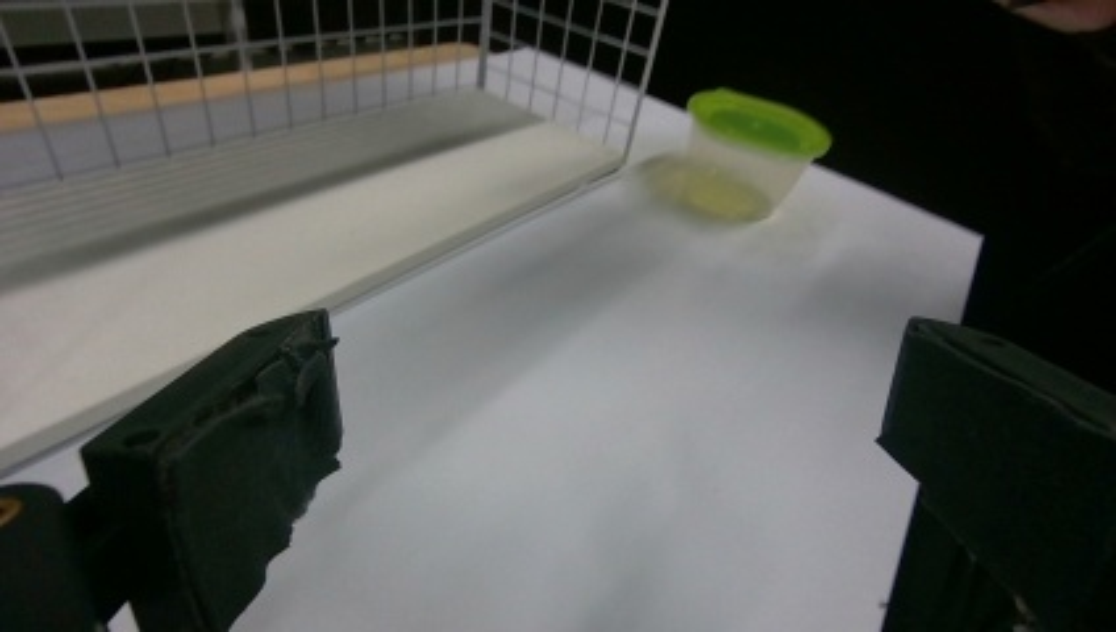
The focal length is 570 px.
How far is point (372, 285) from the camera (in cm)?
28.1
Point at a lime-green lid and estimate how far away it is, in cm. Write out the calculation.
Pixel: (754, 122)
Endpoints: (688, 104), (830, 144)
Span in the image = √((830 − 688)² + (144 − 104)²) = 148 px
Real span ≈ 10.2 cm
Distance from the camera = focal length × real span / span in the image = 570 × 10.2 / 148 = 39.3 cm
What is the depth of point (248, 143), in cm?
35.1
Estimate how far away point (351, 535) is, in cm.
19.0
